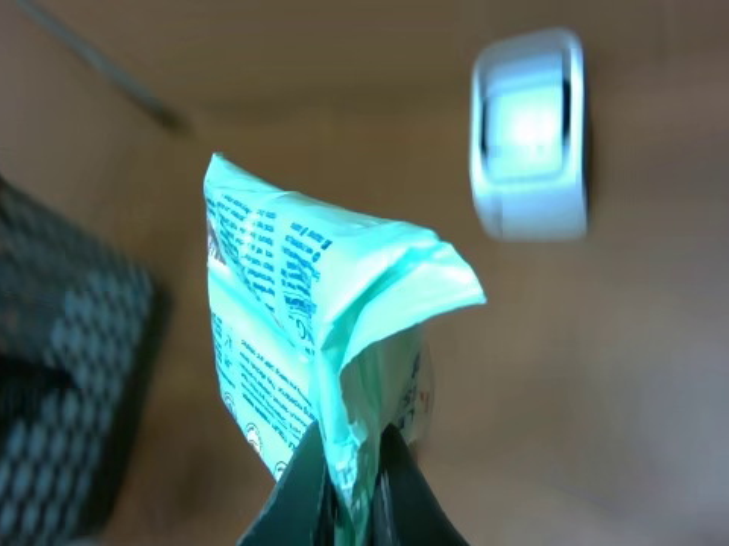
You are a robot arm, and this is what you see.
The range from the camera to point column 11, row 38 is 77.1cm.
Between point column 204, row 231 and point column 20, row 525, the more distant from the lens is point column 204, row 231.
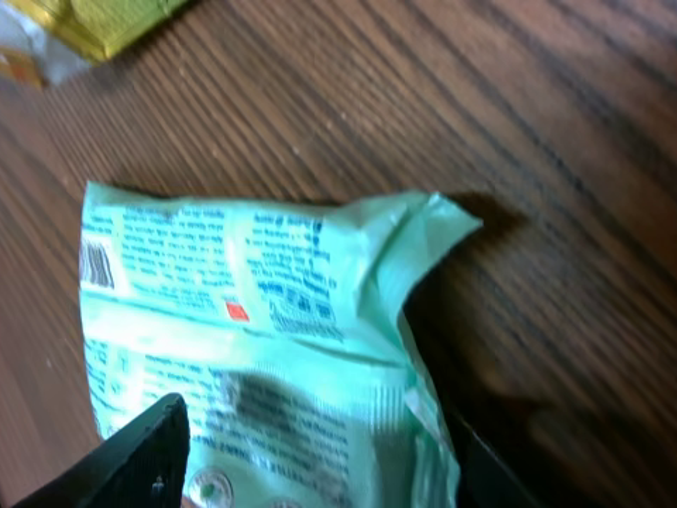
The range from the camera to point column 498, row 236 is 8.9cm.
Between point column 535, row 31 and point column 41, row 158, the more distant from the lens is point column 41, row 158.
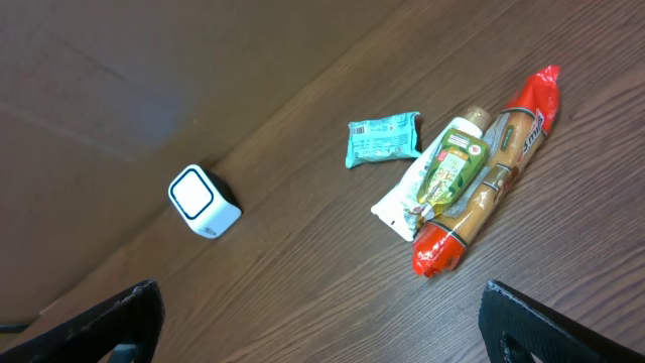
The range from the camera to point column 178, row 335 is 62.6cm.
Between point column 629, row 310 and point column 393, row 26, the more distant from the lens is point column 393, row 26.
